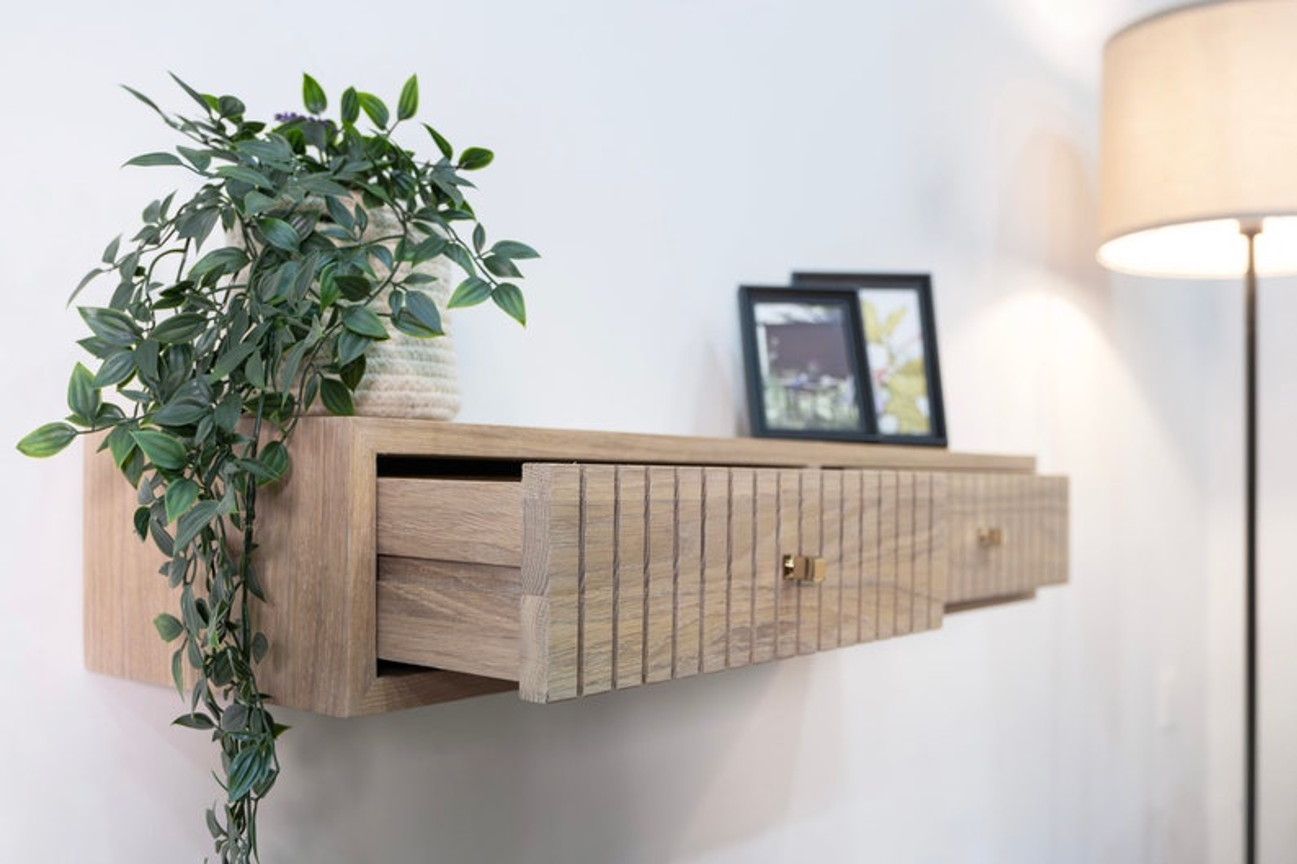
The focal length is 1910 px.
Question: Along its longest axis, how long is the framed photograph located at (895, 351), in feet?
Answer: Probably 0.7 ft.

Question: I need the width of the knitted planter cover located at (404, 355). Use feet.
Answer: About 0.5 ft, judging by the image.

Question: What distance separates the floating console table located at (583, 557) from the camera, in feet?
Answer: I'd say 4.3 ft.

